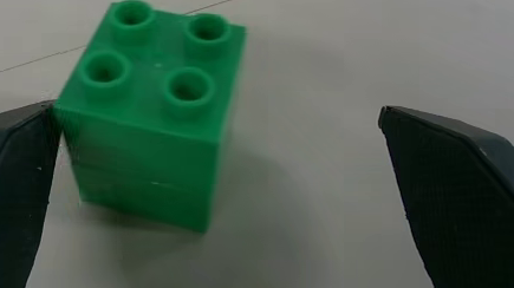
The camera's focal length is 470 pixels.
In the real world, how long is the green cube? Use a full sentence.
The physical length of the green cube comes to roughly 5.0 cm.
What's the grasp width for the green cube? Use a full sentence.
The width of the green cube is 3.4 cm.
